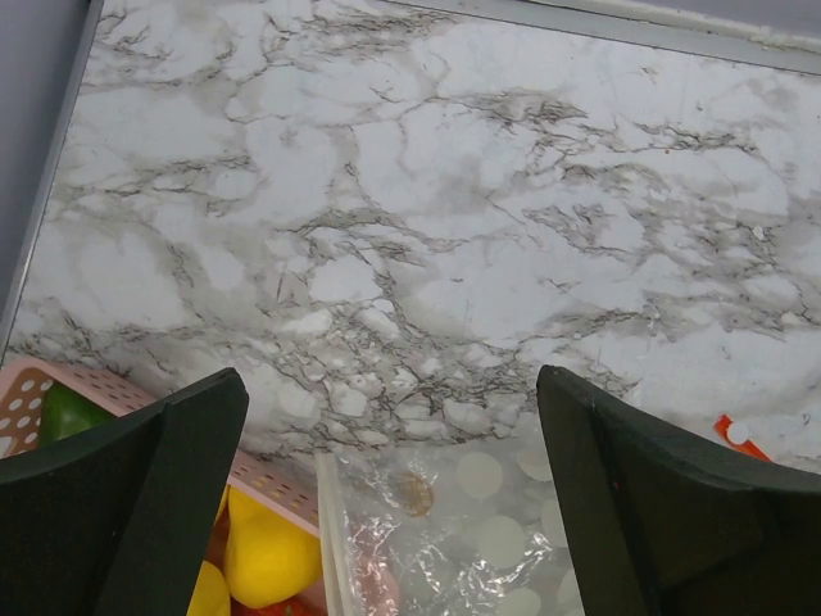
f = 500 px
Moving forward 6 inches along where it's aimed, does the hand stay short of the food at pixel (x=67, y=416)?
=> no
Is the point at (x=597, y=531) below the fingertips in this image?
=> Yes.
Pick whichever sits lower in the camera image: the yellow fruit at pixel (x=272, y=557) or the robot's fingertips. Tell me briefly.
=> The yellow fruit at pixel (x=272, y=557) is lower in the camera image.
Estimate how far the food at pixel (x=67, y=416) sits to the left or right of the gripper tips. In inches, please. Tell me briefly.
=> Close to 9 inches left.
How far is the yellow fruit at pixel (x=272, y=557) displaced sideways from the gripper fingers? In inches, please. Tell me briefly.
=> From here, 3 inches left.
